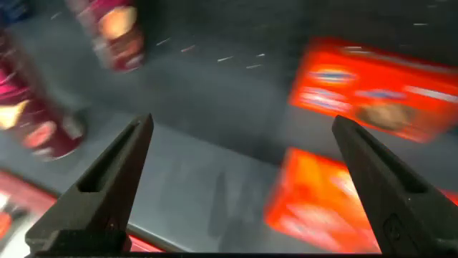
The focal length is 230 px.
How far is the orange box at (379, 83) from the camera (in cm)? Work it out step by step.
Real span ≈ 10.4 cm
Opposite edges: (369, 126), (388, 52)
Apparent span = sqrt((388 - 369)^2 + (126 - 52)^2) = 76 px
Distance = focal length * real span / apparent span = 230 * 10.4 / 76 = 31.5 cm
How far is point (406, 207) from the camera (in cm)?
7.1
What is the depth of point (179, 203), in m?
0.275
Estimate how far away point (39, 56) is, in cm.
42.1
